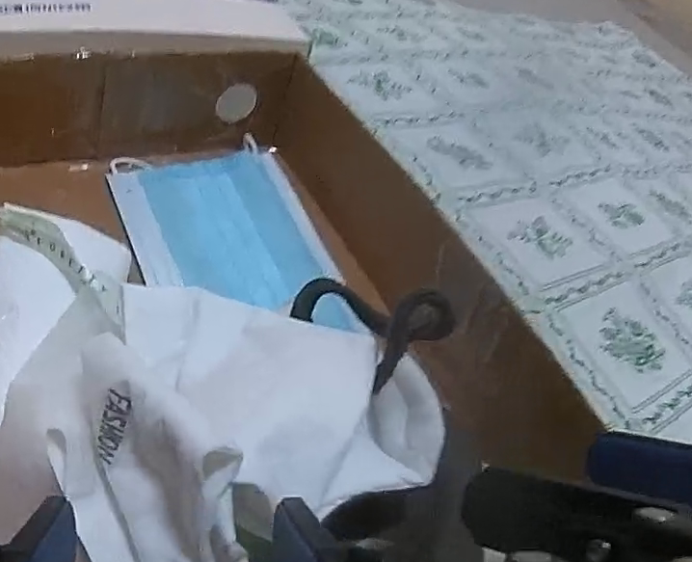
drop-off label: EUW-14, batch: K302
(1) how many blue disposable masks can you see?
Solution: There is one blue disposable mask.
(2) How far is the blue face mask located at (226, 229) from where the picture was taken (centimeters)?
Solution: 34.2 centimetres.
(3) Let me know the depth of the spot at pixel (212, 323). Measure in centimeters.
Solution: 24.8 centimetres.
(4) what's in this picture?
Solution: A wrist-camera view of an open brown box holding a pleated disposable mask and crumpled white fabric with a black cord, next to a green-and-white plant-print table cover.
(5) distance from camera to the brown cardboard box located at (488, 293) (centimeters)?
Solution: 28.4 centimetres.
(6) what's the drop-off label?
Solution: EUW-14
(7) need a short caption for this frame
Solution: A cardboard box of soft items sits on a patterned tablecloth.
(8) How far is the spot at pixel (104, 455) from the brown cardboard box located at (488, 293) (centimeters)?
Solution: 15.9 centimetres.
